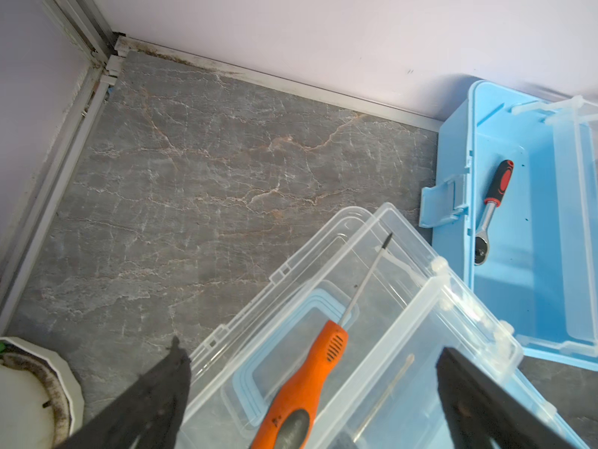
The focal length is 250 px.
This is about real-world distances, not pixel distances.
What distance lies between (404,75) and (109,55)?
378 mm

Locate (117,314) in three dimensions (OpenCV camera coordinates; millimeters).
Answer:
(-179, 83, 256)

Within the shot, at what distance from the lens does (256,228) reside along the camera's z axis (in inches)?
11.32

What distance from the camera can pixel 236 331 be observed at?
263 mm

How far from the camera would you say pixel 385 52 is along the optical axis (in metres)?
0.285

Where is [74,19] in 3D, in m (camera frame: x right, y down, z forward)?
(-0.265, -0.226, 0.301)

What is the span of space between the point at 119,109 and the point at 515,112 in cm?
47.7

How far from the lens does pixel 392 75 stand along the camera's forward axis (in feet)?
1.016

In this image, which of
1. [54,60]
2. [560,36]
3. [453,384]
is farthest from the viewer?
[54,60]

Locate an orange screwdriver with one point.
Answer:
(308, 384)

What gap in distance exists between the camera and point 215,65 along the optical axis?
32.9 cm

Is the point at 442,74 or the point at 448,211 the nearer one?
the point at 448,211

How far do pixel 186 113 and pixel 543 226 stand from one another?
0.464 metres

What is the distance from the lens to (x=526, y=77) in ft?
0.919

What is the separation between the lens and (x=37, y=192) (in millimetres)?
282

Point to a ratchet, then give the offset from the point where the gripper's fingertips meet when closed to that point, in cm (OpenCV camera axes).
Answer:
[491, 210], offset (24.0, -6.6, 21.4)

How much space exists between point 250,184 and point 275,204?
37 mm

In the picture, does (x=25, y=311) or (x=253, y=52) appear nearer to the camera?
(x=25, y=311)

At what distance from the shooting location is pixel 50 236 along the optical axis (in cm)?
26.7
